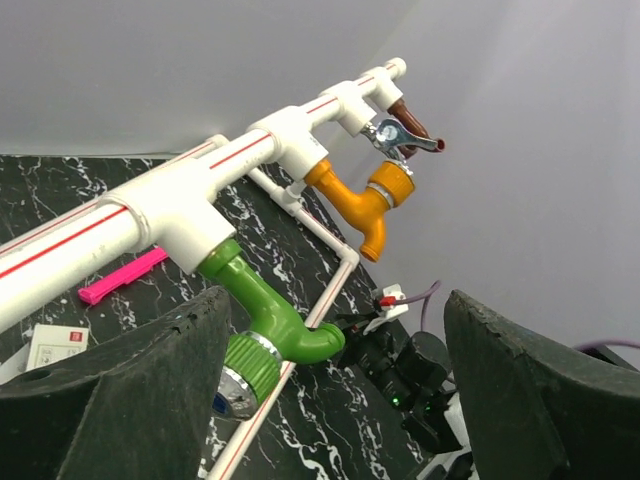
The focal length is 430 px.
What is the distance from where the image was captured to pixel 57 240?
18.7 cm

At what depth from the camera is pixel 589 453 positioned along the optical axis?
2.35 inches

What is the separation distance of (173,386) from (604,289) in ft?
2.59

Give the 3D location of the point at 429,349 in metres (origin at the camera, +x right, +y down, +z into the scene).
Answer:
(0.149, 0.149, 0.578)

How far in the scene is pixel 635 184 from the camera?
65.3 centimetres

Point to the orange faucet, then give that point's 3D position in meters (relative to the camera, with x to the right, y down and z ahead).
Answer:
(361, 205), at (0.036, -0.030, 0.373)

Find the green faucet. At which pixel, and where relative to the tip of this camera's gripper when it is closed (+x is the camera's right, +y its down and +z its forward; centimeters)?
(270, 318), offset (-3.3, 2.4, 9.3)

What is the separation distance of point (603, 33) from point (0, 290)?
832 mm

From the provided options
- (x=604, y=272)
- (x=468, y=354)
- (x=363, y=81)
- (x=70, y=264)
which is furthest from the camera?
(x=604, y=272)

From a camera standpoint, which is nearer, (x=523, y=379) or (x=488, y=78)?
(x=523, y=379)

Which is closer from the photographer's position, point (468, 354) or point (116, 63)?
point (468, 354)

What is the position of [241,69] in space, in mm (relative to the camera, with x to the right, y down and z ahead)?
(-141, -309, 793)

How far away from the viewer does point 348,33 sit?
0.86m

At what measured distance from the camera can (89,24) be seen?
58.4 cm

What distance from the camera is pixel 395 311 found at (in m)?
0.63

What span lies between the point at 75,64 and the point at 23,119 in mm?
114

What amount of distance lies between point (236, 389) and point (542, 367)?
6.45 inches

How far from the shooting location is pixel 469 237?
84.4 cm

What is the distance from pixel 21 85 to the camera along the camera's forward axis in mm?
599
